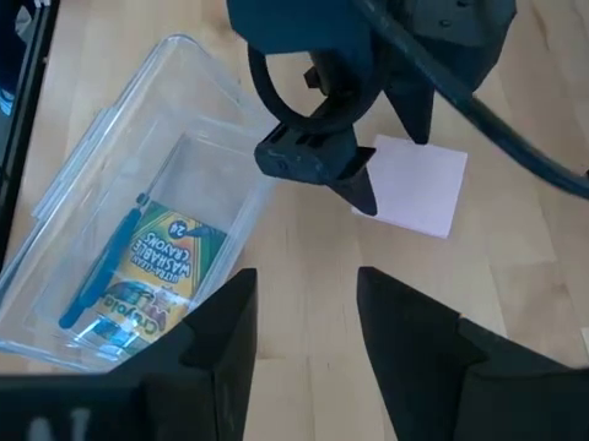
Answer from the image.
Q: Along its longest axis, how long is the yellow-green crayon box at (171, 252)?
A. 11.1 cm
B. 6.1 cm
A: A
Q: Tell me the distance from the viewpoint to the yellow-green crayon box at (171, 252).
A. 126.6 cm
B. 254.5 cm
C. 31.4 cm
D. 63.0 cm
A: C
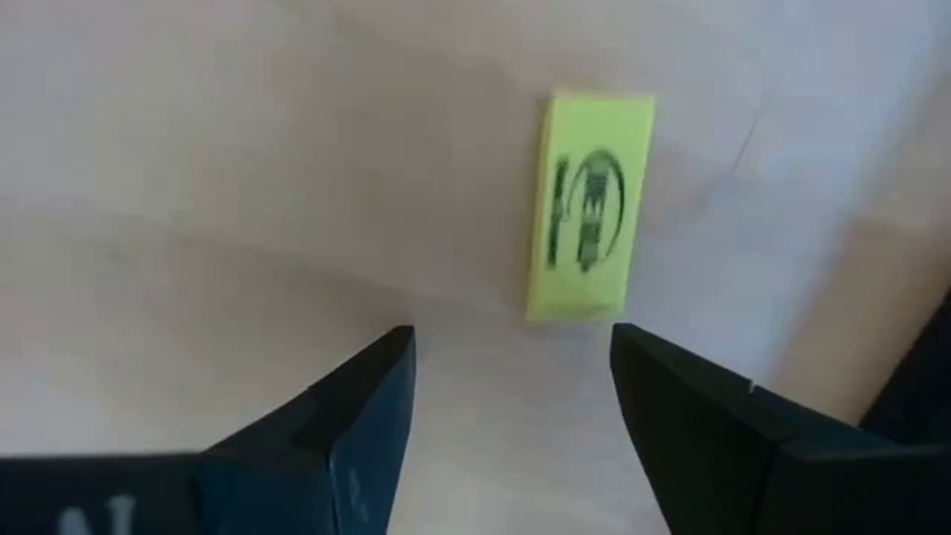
Q: Along its longest axis, how long is the small yellow-green eraser at (596, 135)?
A. 4.8 cm
B. 8.3 cm
A: A
Q: Tell me the distance from the viewpoint to the small yellow-green eraser at (596, 135).
A. 9.8 cm
B. 6.8 cm
A: A
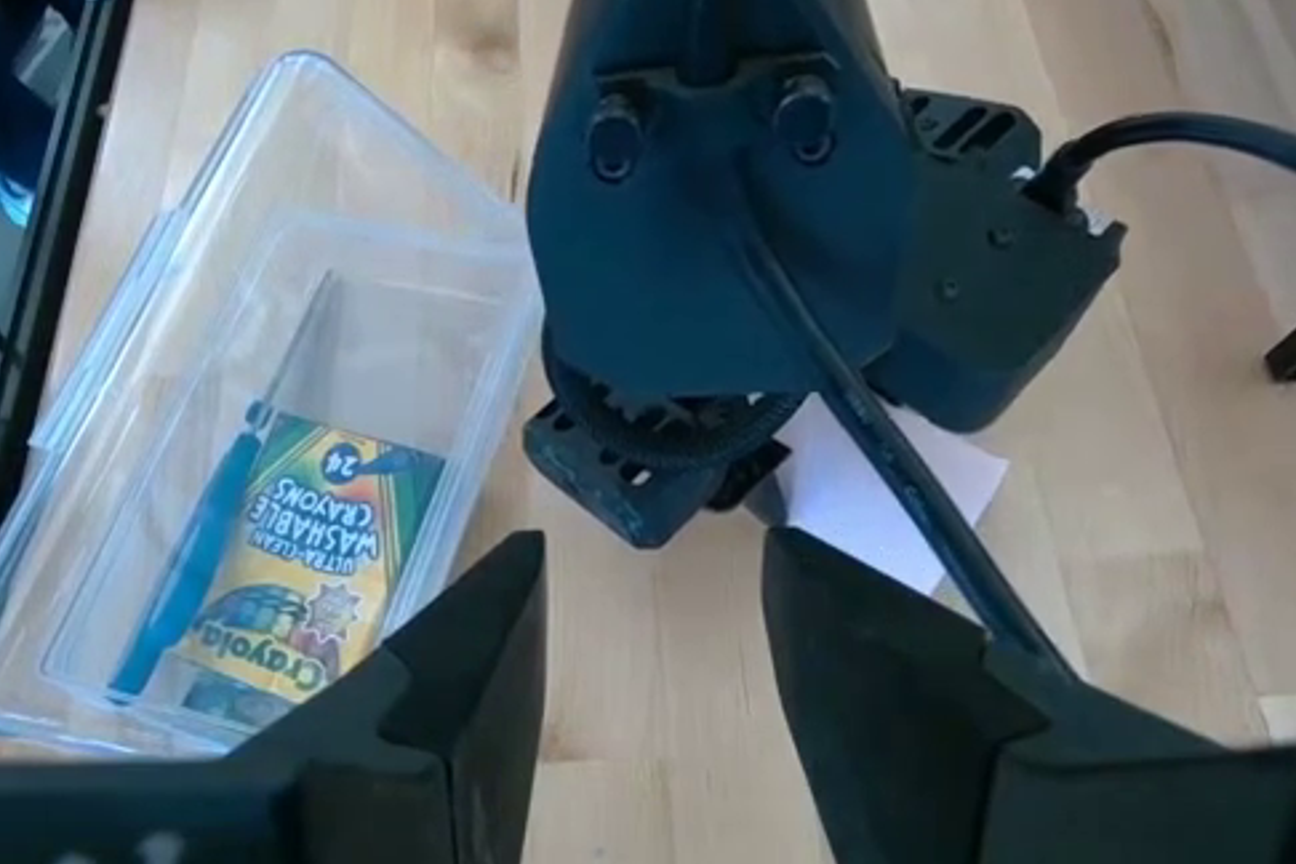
Q: Tell me the distance from the viewpoint to the yellow-green crayon box at (340, 489).
A. 32.4 cm
B. 21.4 cm
A: A
